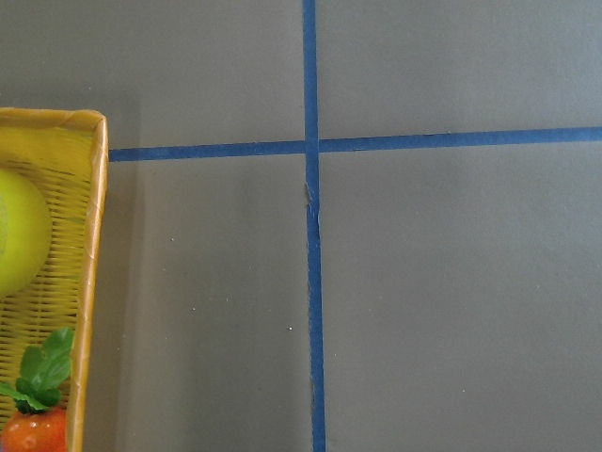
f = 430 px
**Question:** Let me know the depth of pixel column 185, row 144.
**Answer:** About 34.9 cm.

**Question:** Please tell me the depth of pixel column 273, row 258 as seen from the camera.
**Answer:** About 34.1 cm.

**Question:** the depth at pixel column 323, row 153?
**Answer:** About 34.1 cm.

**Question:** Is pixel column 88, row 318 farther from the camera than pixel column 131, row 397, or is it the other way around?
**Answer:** Pixel column 131, row 397.

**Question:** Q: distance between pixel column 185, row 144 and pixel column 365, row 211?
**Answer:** About 15.3 cm.

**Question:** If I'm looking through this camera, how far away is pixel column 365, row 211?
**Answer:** About 33.6 cm.

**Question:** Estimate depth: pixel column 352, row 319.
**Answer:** About 33.4 cm.

